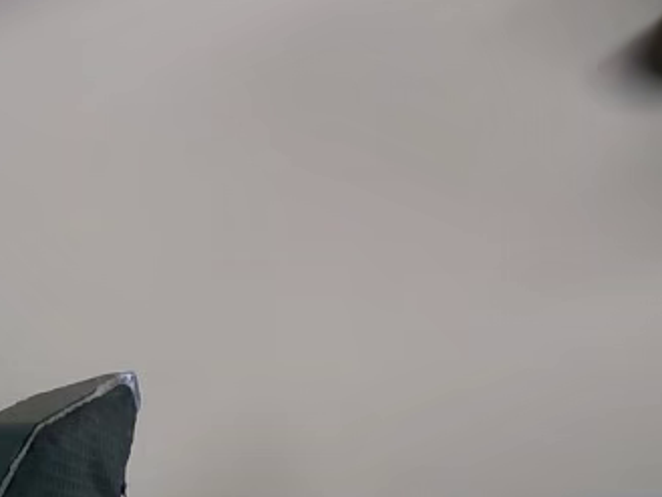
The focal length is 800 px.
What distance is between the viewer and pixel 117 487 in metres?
0.092

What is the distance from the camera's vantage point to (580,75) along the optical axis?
35.1cm

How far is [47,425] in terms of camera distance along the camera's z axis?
74 mm

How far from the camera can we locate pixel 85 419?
0.083 meters

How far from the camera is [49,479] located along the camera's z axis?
7.3 centimetres
